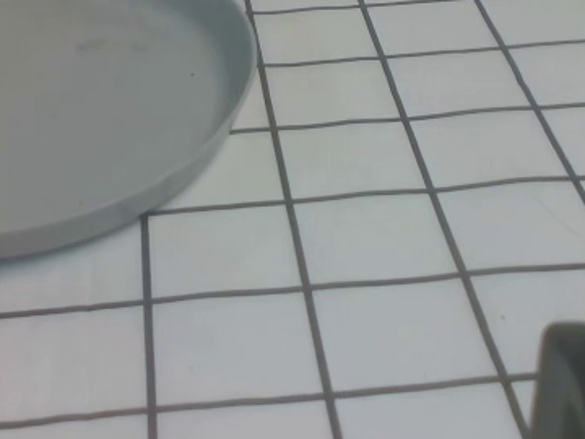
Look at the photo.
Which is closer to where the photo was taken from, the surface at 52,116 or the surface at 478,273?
the surface at 478,273
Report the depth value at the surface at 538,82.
about 388 mm
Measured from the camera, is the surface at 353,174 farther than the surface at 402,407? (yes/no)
yes
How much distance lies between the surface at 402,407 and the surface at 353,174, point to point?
about 99 mm
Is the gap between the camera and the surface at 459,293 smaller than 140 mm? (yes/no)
no
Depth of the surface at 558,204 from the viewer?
about 336 mm
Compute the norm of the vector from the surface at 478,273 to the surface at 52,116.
about 165 mm
